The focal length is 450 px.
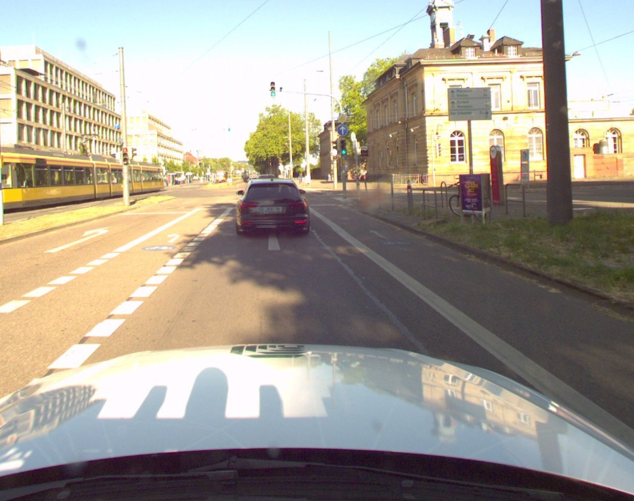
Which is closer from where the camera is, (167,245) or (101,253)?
(101,253)

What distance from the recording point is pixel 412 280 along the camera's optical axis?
264 inches

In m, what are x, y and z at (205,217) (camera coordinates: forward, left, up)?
(16.19, 4.13, 1.16)

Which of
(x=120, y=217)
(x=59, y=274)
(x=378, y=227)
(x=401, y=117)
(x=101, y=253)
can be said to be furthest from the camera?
(x=401, y=117)

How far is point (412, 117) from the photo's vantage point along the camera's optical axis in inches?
1658

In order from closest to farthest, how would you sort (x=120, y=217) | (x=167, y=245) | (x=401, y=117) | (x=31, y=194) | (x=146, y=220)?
(x=167, y=245)
(x=146, y=220)
(x=120, y=217)
(x=31, y=194)
(x=401, y=117)

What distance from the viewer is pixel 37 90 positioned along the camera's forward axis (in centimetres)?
6904

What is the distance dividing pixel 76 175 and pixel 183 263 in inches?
967

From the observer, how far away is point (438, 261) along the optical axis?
320 inches

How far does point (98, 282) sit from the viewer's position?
21.1ft

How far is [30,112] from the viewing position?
67.1 m

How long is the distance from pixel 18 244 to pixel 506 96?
39214 millimetres

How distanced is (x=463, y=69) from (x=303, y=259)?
118 feet

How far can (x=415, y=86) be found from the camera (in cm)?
4018

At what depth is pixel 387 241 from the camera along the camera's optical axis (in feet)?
33.7

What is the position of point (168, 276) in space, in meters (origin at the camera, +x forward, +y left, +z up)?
(6.72, 2.25, -0.39)

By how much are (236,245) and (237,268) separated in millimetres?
2368

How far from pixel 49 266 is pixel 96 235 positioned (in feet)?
13.7

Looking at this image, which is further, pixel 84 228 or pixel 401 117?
pixel 401 117

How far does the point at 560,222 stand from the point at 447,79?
1232 inches

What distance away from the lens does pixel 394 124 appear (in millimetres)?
44842

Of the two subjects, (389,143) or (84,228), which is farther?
(389,143)

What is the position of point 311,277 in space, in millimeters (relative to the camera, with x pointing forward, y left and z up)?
(7042, 122, -370)
